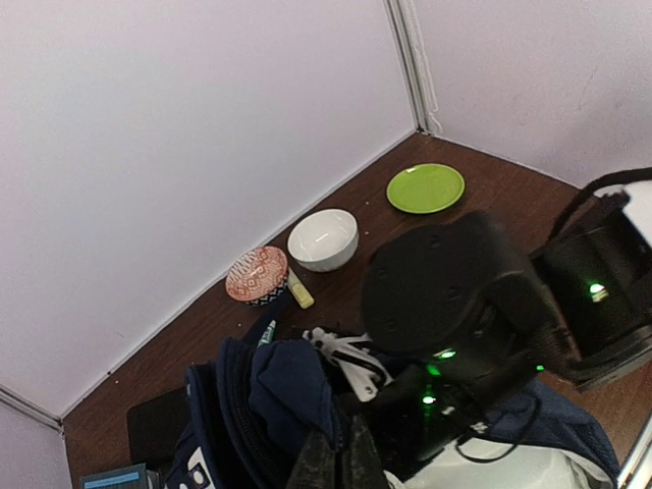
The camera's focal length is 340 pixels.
quick q: the red patterned bowl near x=257, y=274 under 1300 mm from the cam? True or false?
Answer: True.
Tell me if the yellow highlighter near x=300, y=292 is farther away than point x=616, y=294. True or false?
Answer: True.
Need depth of the teal marker near x=266, y=331 from the camera. Tell me briefly.
Answer: Depth: 540 mm.
